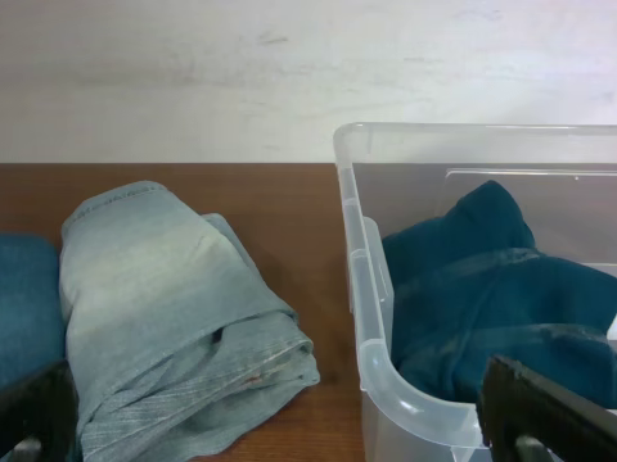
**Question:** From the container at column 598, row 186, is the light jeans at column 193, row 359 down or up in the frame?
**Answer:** Down

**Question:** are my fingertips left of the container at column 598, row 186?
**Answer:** Yes

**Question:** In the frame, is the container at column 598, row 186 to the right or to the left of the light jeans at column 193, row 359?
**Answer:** Right

